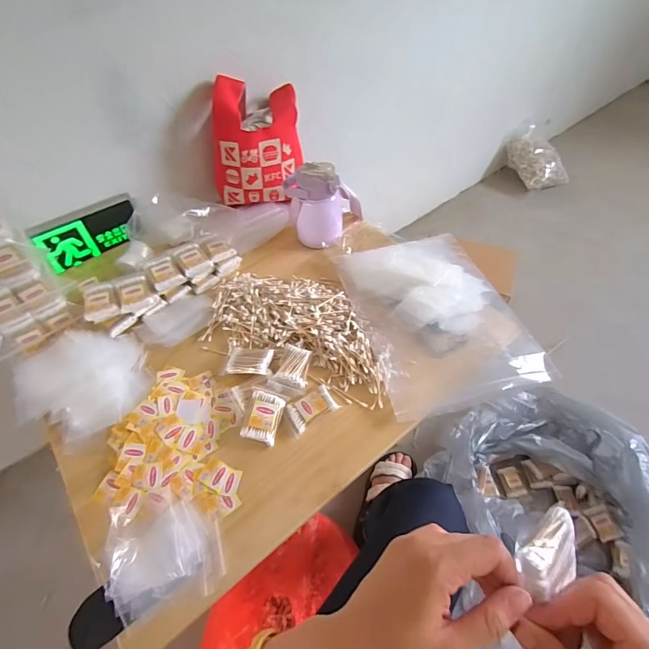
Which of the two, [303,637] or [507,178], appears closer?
[303,637]

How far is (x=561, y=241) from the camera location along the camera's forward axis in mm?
1542

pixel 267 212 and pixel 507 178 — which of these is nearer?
pixel 267 212

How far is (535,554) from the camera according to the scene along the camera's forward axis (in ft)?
0.834

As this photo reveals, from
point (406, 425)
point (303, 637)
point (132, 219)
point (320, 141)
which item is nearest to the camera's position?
point (303, 637)

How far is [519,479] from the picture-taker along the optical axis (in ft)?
3.260

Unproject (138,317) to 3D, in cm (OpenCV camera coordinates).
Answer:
(-36.0, -1.3, 74.0)

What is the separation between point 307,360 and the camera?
0.672 meters

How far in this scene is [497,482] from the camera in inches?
39.97

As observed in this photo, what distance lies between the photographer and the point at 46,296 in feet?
2.234

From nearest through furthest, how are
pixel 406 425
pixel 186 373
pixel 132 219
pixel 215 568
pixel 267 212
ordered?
pixel 215 568, pixel 406 425, pixel 186 373, pixel 132 219, pixel 267 212

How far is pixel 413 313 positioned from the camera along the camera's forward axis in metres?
0.697

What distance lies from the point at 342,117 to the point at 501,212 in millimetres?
868

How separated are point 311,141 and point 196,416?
1.628 meters

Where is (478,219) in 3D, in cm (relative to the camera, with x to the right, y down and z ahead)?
(69.0, -47.3, 171.7)

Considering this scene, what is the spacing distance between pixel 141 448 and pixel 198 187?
1.994ft

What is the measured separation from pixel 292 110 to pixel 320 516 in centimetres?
94.0

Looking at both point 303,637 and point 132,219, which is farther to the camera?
point 132,219

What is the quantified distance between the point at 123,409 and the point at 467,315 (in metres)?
0.633

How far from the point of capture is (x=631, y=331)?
4.053 feet

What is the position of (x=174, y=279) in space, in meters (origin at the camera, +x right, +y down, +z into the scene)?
(-0.292, -0.088, 0.744)

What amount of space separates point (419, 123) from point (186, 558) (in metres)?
1.921

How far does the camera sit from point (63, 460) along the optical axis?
602 mm
